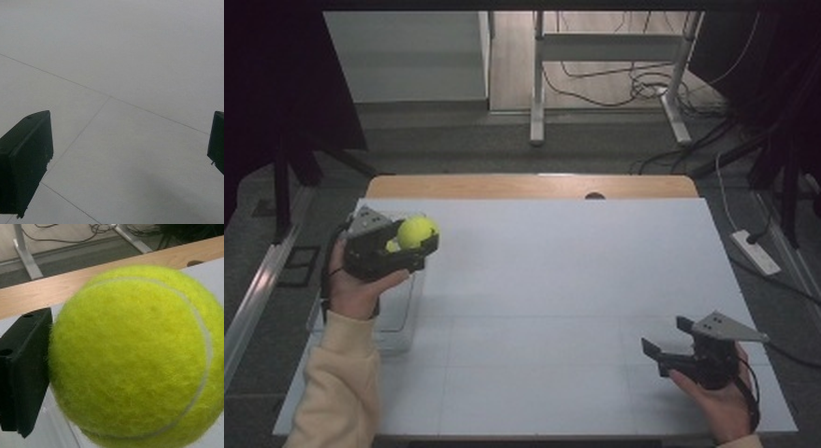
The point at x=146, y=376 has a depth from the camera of eight centimetres.
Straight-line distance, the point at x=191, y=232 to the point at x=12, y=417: one hundred ninety-seven centimetres.
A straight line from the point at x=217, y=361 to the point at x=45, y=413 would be twenty-one centimetres long.
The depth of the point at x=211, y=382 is eight centimetres.
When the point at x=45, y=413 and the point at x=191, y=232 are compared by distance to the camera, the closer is the point at x=45, y=413.
